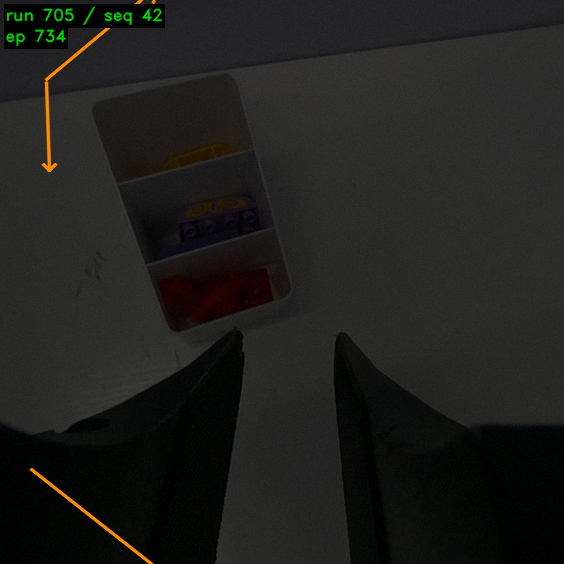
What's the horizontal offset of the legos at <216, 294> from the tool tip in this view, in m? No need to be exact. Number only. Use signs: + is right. -0.06
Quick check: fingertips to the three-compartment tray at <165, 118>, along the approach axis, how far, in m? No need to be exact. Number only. 0.21
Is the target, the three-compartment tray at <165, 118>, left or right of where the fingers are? left
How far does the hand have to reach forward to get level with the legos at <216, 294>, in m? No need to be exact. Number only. 0.13
